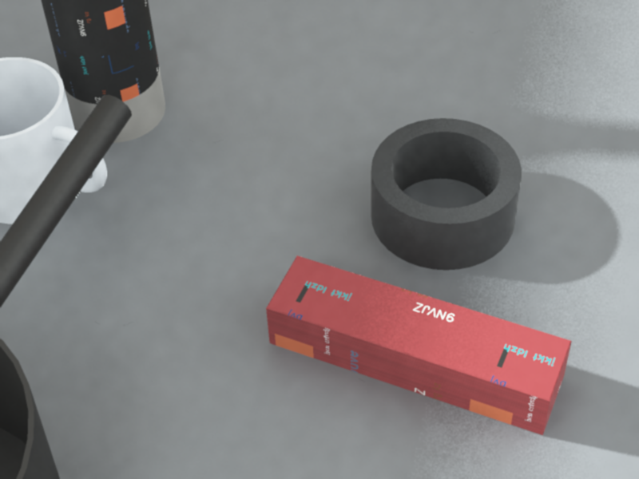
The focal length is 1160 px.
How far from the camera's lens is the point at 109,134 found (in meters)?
0.714

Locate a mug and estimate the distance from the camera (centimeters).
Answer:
[38, 142], 80.5 centimeters

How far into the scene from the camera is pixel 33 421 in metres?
0.599

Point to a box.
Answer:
(419, 343)

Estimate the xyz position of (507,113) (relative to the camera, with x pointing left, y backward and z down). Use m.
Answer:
(-0.149, -0.915, -0.100)

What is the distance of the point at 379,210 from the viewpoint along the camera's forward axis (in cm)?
80.7

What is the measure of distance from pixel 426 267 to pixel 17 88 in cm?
33.3

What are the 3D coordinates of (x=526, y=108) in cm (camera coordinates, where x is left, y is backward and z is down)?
(-16.5, -91.8, -10.4)

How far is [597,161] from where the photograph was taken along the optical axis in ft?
2.876

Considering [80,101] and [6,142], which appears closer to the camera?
[6,142]

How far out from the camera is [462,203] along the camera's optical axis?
852 millimetres

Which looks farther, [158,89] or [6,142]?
[158,89]

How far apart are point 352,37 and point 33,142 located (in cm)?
31.0

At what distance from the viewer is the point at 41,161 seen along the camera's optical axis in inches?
32.16

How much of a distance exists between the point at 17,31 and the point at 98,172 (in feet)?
0.829

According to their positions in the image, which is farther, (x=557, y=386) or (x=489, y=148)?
(x=489, y=148)

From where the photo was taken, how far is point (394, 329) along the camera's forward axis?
72.7 cm

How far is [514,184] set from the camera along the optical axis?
0.796 metres

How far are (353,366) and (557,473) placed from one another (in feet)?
0.473
